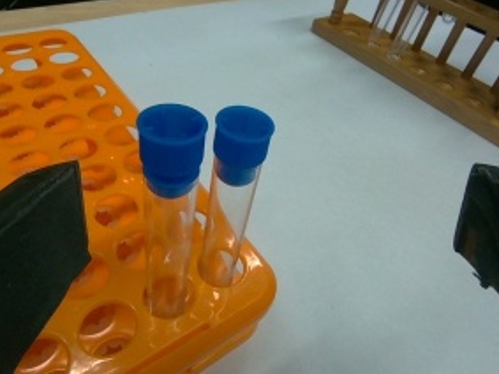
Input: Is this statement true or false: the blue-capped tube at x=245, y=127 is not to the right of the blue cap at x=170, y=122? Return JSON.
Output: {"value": "false"}
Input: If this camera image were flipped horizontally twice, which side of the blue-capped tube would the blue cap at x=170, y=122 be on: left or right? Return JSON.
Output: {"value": "left"}
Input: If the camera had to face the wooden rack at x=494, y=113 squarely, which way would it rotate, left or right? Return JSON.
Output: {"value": "right"}
